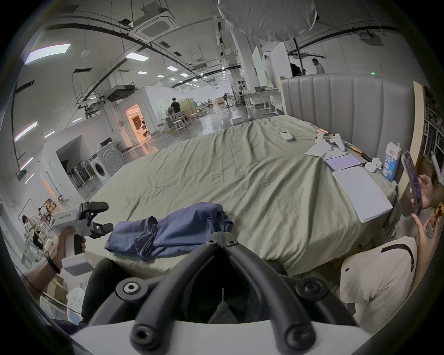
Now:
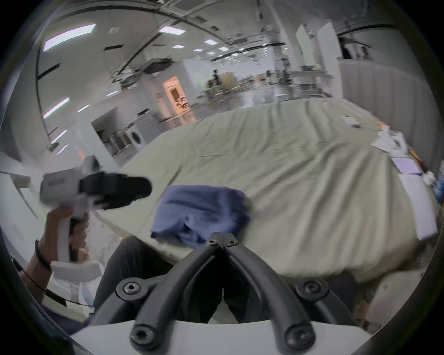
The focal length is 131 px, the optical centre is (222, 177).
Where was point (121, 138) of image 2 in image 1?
[85, 169]
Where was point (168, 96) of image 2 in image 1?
[130, 125]
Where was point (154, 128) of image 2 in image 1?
[117, 159]
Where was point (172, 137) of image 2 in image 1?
[132, 170]
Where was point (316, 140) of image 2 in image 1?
[249, 161]
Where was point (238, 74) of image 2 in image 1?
[198, 99]
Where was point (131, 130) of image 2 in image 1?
[95, 162]
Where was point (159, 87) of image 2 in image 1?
[122, 115]
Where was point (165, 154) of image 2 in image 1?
[127, 187]
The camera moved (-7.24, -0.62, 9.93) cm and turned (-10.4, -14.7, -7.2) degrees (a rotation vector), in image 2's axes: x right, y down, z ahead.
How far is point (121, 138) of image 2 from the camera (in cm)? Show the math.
In image 1: (85, 169)
Lens distortion: too large to triangulate
Depth by eye ≈ 571.7 cm
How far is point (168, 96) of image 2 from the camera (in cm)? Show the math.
In image 1: (130, 125)
Lens distortion: too large to triangulate
Depth by eye ≈ 664.1 cm
